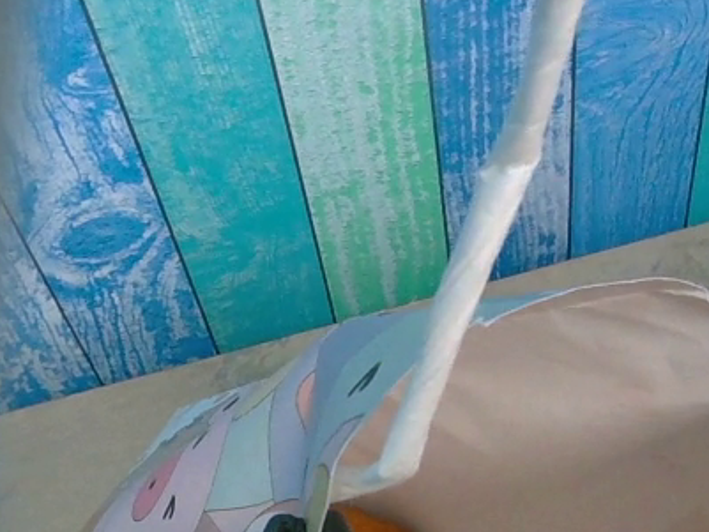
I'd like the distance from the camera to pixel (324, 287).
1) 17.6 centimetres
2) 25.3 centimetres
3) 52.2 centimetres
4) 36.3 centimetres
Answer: 3
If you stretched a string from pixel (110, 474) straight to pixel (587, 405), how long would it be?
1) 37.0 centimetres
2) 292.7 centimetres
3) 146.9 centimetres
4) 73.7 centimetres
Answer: 1
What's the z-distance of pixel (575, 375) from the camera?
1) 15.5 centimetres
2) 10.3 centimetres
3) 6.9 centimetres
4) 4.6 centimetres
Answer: 1
